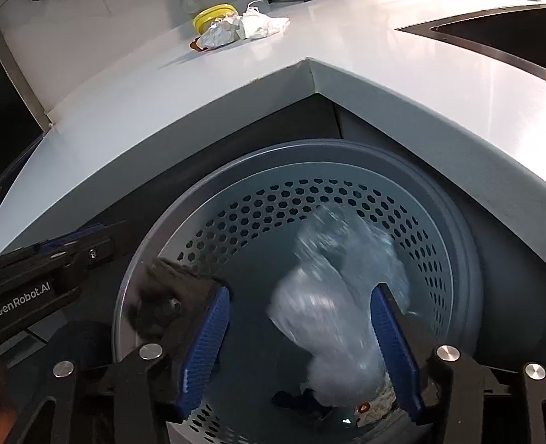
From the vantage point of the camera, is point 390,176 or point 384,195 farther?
point 384,195

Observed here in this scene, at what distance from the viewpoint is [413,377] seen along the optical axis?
0.066 m

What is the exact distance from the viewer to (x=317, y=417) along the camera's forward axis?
31.1cm

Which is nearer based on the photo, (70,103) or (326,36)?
(326,36)

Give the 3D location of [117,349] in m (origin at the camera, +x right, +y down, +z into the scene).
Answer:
(-0.117, 0.093, 0.196)

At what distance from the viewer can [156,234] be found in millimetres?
268

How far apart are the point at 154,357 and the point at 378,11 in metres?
0.421

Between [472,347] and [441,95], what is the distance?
0.444 ft

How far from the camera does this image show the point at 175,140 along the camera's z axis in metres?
0.252

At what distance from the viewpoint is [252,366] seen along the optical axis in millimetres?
360

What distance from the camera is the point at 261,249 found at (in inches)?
13.63

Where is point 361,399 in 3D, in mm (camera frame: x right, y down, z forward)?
(96, 201, 299)

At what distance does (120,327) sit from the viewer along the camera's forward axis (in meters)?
0.209

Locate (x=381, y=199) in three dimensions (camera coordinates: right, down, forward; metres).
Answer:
(0.091, -0.019, 0.249)

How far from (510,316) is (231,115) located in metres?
0.263

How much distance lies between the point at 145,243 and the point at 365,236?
20.7 cm

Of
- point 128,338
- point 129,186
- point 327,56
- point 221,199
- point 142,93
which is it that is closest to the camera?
point 128,338

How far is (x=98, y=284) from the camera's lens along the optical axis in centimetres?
31.3

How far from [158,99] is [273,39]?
6.16 inches

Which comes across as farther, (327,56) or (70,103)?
(70,103)

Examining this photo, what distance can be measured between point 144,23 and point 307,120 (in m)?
0.624

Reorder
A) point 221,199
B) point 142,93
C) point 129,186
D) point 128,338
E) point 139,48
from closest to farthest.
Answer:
point 128,338 < point 129,186 < point 221,199 < point 142,93 < point 139,48

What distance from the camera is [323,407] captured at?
0.314 metres
